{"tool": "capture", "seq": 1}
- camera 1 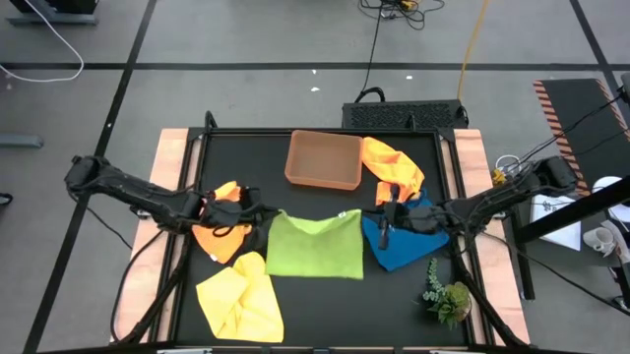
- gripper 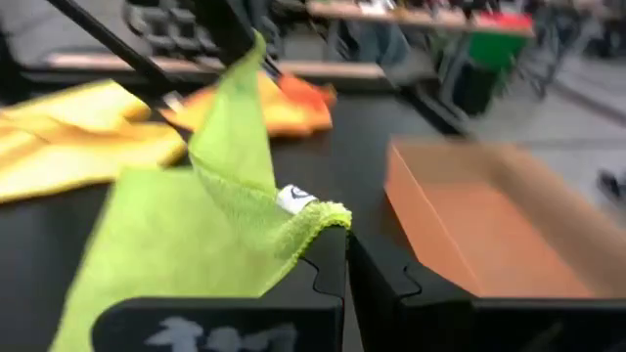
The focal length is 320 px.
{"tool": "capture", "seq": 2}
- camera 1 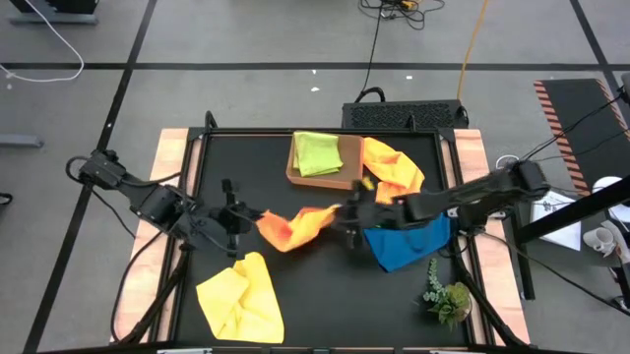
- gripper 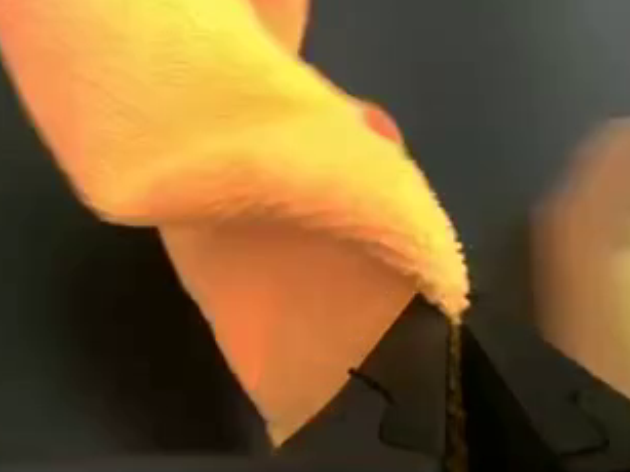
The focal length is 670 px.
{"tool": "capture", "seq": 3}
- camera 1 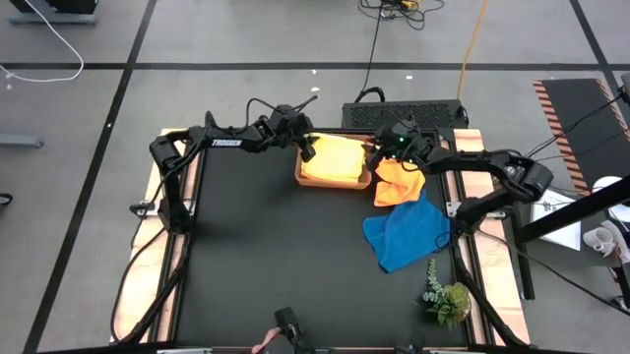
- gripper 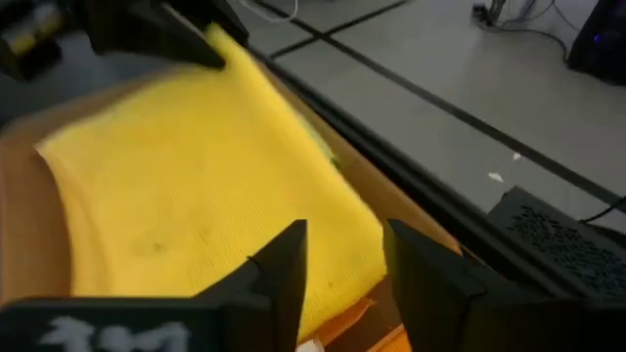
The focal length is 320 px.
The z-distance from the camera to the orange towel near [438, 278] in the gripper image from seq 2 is 10 centimetres.
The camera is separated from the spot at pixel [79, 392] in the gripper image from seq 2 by 24 centimetres.
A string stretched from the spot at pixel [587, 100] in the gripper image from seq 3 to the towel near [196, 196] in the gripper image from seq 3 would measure 219 centimetres.
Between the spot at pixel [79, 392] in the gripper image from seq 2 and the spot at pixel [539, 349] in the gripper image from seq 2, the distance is 19 centimetres.
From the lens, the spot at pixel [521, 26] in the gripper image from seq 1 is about 239 centimetres away.
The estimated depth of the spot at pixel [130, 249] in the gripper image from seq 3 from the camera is 18 centimetres.
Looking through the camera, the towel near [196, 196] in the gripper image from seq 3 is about 20 centimetres away.
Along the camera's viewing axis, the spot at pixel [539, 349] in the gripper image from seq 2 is 8 centimetres out.
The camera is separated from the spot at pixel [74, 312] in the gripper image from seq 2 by 25 centimetres.
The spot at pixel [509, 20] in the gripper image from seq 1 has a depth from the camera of 239 centimetres.
